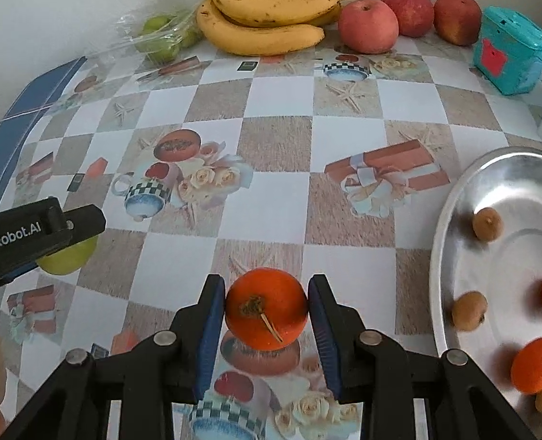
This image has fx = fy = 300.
Camera-to-metal plate at (x=452, y=213) range? No need to be exact. -> Approx. 17 centimetres.
Camera-to-spot at (x=506, y=167) range? No need to be exact. -> Approx. 18 centimetres.
Camera-to-orange fruit at (x=266, y=308) range? No need to be exact. -> Approx. 11 centimetres.
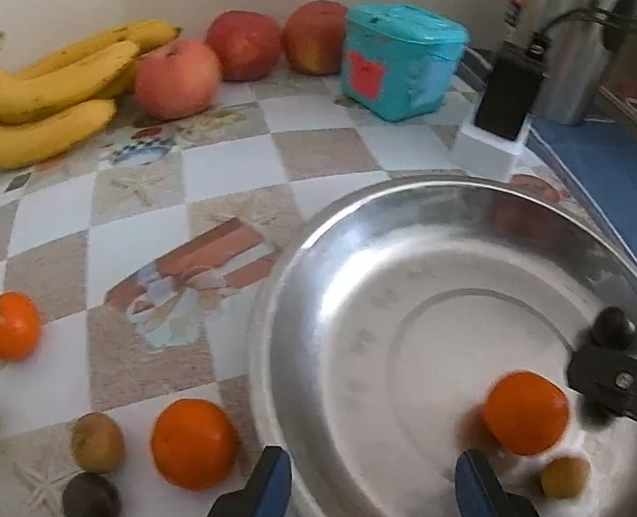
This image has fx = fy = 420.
Camera-to-steel bowl at (x=362, y=289) range? No need to be exact. -> Approx. 22 centimetres.
Camera-to-spot at (x=593, y=353) range? No need to be exact. -> Approx. 13 centimetres.
Camera-to-dark fruit at (x=90, y=502) range? No need to be exact. -> Approx. 13 centimetres.
